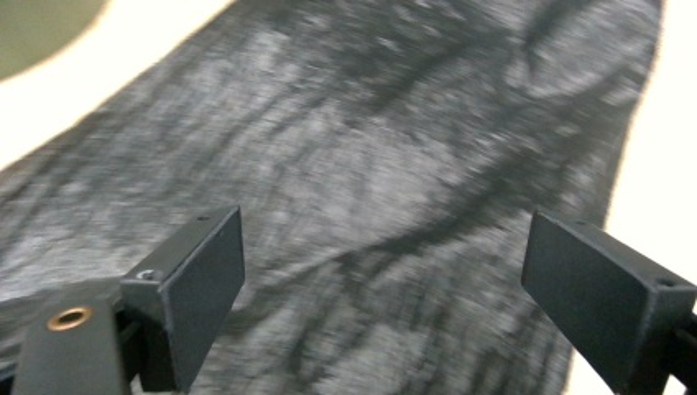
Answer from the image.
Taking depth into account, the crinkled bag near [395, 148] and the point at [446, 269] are 2 inches apart.
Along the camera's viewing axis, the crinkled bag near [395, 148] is 6 inches out.
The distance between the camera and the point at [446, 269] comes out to 5 inches.
